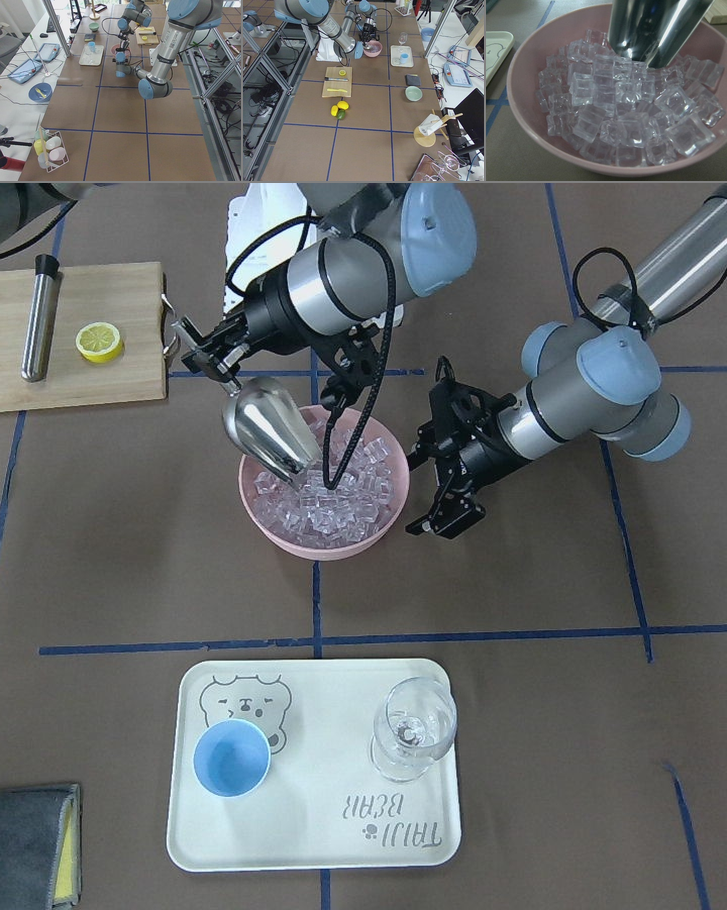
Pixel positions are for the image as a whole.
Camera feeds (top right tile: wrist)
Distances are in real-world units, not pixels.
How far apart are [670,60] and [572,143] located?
5.56 inches

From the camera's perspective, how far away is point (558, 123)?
156 millimetres

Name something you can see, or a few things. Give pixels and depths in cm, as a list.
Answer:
- ice [610, 113]: 15.9 cm

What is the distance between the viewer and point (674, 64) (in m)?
0.201

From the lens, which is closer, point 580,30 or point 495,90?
point 580,30

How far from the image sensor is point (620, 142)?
0.148m

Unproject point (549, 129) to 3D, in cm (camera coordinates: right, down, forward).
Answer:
(-4.9, 3.3, 15.2)

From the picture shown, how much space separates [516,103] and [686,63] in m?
0.172

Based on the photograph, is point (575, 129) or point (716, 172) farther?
point (716, 172)

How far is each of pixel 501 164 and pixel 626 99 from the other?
157 millimetres

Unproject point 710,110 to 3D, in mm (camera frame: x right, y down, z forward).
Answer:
(90, 16, 151)

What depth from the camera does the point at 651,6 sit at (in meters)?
0.159

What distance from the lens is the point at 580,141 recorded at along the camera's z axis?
152 mm

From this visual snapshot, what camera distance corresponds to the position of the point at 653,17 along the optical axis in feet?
0.544

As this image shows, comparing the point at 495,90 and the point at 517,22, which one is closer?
the point at 495,90

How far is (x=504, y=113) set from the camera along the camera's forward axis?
0.237m

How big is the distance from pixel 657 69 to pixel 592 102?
83mm

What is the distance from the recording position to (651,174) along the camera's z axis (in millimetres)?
99
